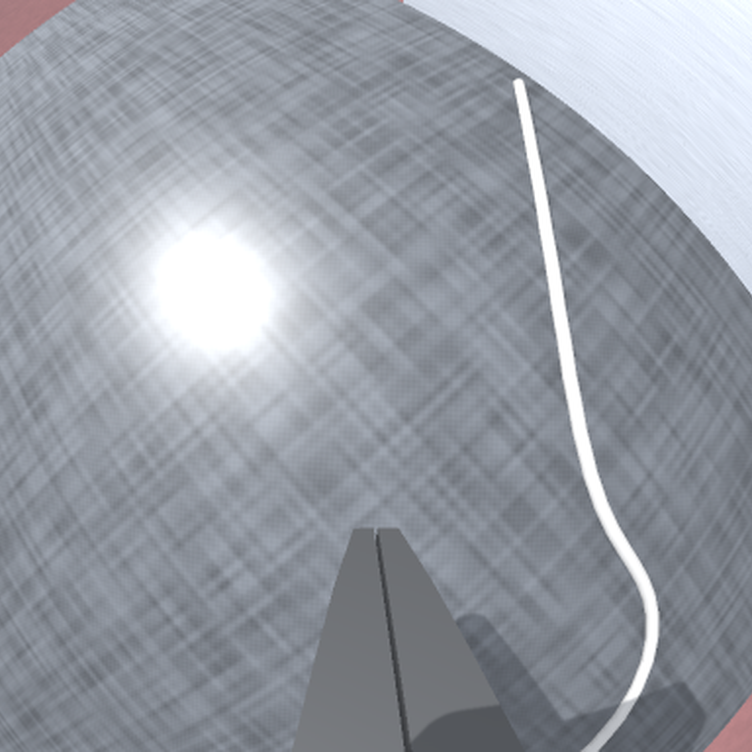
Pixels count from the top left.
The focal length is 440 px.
the spot at pixel (110,441) left/right of gripper = left
fingertip-to-spot at pixel (514,504) distance (cm) = 8.7
gripper approach distance the spot at pixel (110,441) (cm) = 7.7
